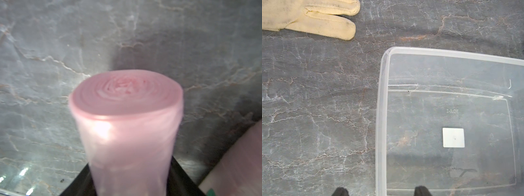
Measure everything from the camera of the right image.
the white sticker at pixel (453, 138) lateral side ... right
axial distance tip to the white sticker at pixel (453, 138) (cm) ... 15.7
